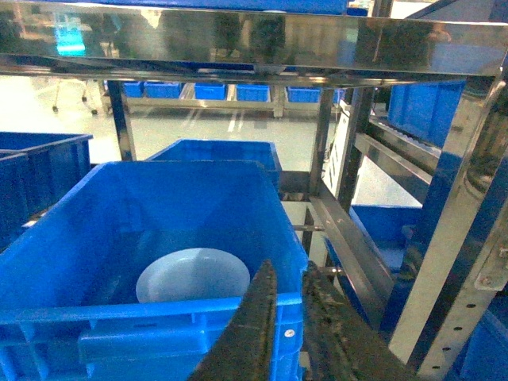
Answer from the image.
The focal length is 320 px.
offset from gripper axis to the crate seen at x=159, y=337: 9.5 centimeters to the left, then 16.9 centimeters down
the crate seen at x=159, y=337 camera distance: 27.1 centimeters
